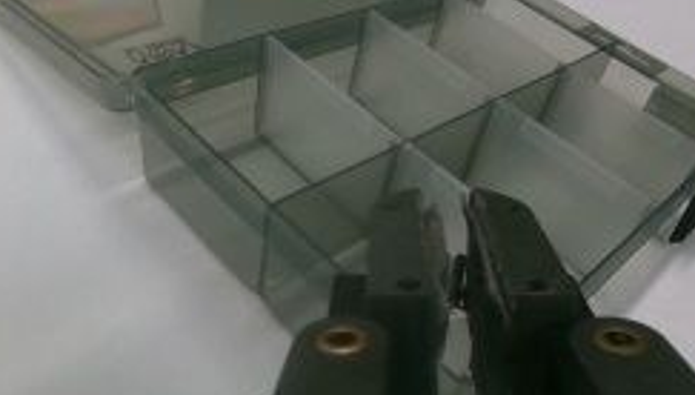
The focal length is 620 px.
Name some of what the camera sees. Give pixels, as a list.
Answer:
- open smoky compartment box (381, 118)

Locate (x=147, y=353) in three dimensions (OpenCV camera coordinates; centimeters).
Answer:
(-5.1, 4.0, 16.0)

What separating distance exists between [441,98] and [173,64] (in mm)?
92

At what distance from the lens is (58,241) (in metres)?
0.181

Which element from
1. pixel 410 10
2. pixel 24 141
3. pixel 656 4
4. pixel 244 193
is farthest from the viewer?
pixel 656 4

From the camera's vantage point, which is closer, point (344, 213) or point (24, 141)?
point (344, 213)

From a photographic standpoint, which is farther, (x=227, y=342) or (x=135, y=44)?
(x=135, y=44)

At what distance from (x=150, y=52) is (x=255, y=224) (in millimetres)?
136

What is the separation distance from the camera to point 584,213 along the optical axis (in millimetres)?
195

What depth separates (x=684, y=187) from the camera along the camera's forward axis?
0.622 feet

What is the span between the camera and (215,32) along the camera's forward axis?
27.8 cm

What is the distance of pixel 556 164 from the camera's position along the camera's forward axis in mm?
196

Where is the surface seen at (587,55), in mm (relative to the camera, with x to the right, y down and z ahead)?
(98, -58, 247)

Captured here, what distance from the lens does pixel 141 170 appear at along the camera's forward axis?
0.208 meters

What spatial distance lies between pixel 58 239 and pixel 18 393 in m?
0.049

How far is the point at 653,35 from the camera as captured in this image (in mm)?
384

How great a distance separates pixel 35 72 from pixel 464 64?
0.166m

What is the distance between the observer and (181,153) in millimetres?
167
